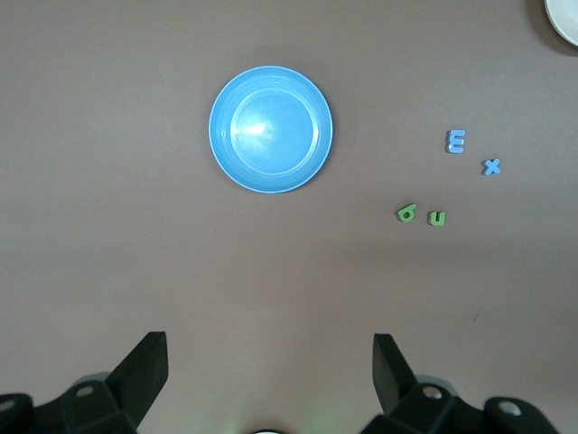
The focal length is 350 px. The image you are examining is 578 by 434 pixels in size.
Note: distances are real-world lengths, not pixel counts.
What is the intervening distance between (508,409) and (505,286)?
2.035 feet

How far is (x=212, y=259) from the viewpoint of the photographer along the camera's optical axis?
63.0 centimetres

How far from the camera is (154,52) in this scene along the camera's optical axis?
0.567 metres

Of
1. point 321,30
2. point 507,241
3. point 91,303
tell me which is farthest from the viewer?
point 91,303

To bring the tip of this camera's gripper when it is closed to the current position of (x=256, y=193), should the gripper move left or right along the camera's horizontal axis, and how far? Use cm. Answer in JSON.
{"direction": "left", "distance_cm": 5.1}

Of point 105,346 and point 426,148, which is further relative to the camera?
point 105,346

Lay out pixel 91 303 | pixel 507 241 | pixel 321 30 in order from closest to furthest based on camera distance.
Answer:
pixel 321 30 < pixel 507 241 < pixel 91 303

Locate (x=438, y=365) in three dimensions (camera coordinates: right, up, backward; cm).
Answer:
(27.5, -27.2, -65.2)

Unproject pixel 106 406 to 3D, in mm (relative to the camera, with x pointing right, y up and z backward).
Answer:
(-52, -51, -96)

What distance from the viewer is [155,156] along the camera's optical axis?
59.9cm

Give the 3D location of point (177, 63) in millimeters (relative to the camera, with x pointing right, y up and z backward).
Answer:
(-187, 257, -570)

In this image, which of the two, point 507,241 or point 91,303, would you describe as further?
point 91,303

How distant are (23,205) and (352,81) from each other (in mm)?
617

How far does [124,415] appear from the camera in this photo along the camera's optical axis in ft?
0.290

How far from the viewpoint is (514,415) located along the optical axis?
0.303 feet

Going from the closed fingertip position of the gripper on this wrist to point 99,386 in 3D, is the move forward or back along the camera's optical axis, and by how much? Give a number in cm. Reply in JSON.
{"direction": "back", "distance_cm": 5.7}

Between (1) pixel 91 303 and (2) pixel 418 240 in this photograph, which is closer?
(2) pixel 418 240

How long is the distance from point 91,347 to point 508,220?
80.3 centimetres

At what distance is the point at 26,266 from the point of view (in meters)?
0.644

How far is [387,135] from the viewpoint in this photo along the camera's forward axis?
1.902 feet

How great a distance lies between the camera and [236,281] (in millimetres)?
636

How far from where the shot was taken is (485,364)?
25.56 inches

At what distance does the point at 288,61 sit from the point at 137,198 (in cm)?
34.8

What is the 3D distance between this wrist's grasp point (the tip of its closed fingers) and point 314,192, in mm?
453

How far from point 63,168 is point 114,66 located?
0.649ft

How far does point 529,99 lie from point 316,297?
0.483 m

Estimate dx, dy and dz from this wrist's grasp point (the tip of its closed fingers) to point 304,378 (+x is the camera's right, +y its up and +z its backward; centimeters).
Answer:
(3.5, -23.9, -50.3)
